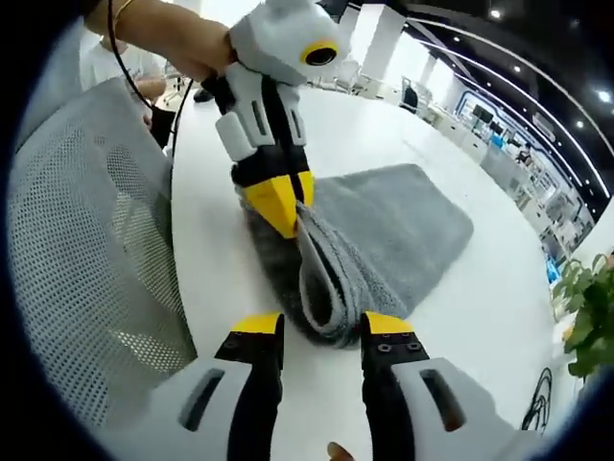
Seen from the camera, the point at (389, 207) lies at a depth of 270mm.
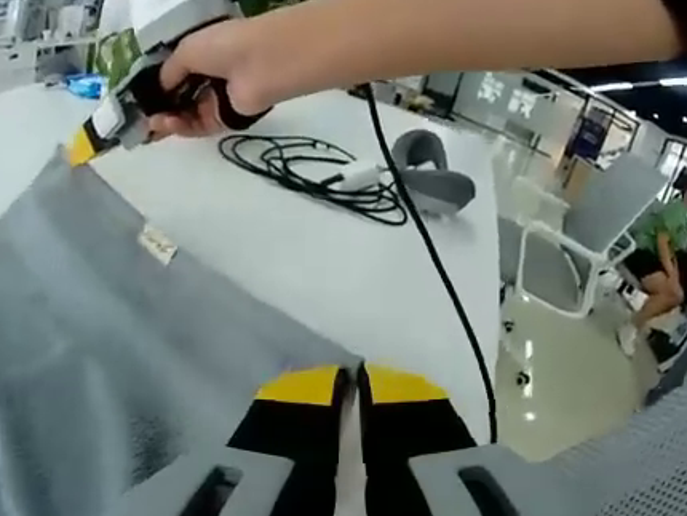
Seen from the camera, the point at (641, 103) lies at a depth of 3806mm.
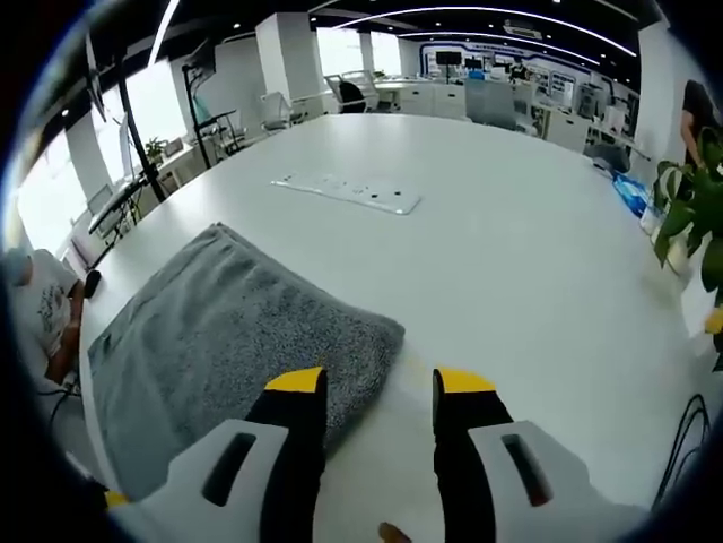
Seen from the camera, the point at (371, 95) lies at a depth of 2135mm.
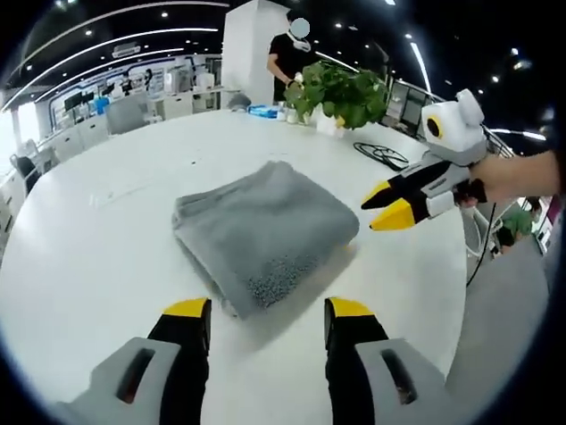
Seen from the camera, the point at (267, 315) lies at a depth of 162mm.
